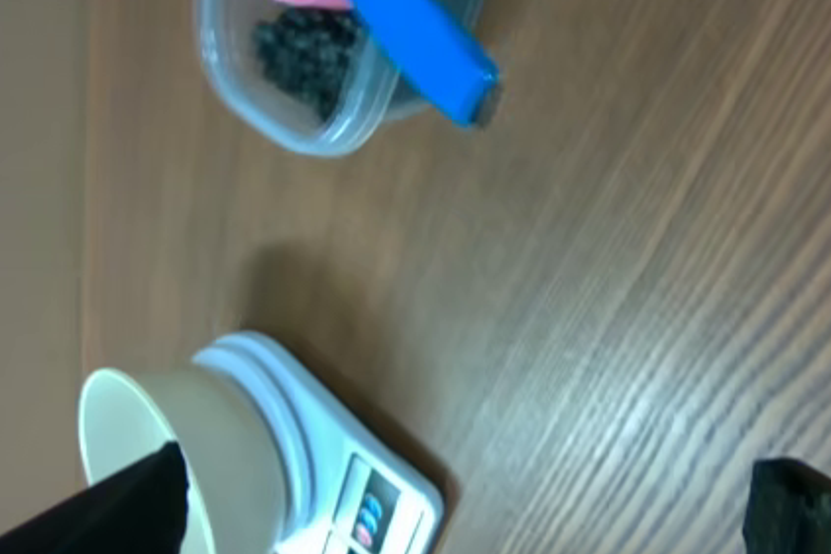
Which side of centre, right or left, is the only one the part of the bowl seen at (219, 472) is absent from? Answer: right
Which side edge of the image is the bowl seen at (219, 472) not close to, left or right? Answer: right
